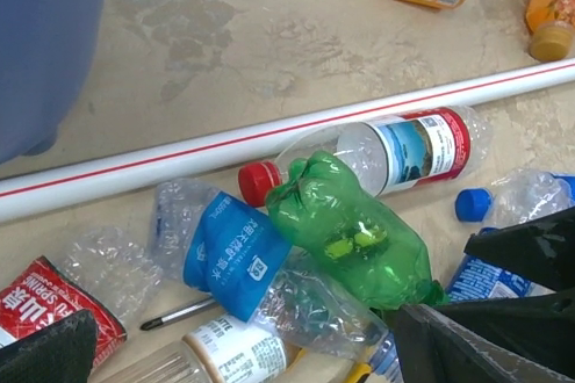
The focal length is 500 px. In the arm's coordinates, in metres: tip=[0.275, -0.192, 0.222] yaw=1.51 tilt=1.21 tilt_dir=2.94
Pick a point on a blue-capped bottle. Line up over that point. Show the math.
Blue-capped bottle: at (531, 193)
Spot straight below the gripper: (157, 364)
Error right in the image ~ 0.271 m
Error up in the image ~ 0.134 m
Image right, in the arm's axes = (cos(yaw), sin(yaw)) = (cos(1.51), sin(1.51)) = (0.061, 0.998)
Image up, in the arm's axes = (-sin(yaw), cos(yaw)) = (-0.998, 0.061)
Move = error right * image right + error up * image up = 0.271 * (0.061, 0.998) + 0.134 * (-0.998, 0.061) = (-0.117, 0.279) m
Goal = tip + move = (0.275, -0.192) + (-0.117, 0.279) = (0.158, 0.087) m
Distance to move = sqrt((-0.117)**2 + 0.279**2) = 0.303 m
Lined up to begin with (within 0.02 m)? 0.303 >= 0.02, so no
